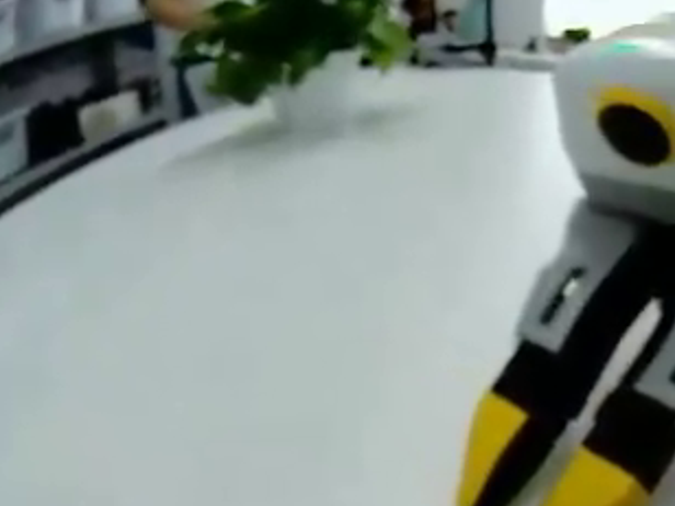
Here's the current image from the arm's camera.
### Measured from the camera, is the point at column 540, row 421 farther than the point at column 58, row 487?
no

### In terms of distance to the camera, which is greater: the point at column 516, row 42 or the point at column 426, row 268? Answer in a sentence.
It would be the point at column 516, row 42.

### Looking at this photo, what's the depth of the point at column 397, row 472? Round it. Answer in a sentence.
The camera is 16 centimetres from the point at column 397, row 472.

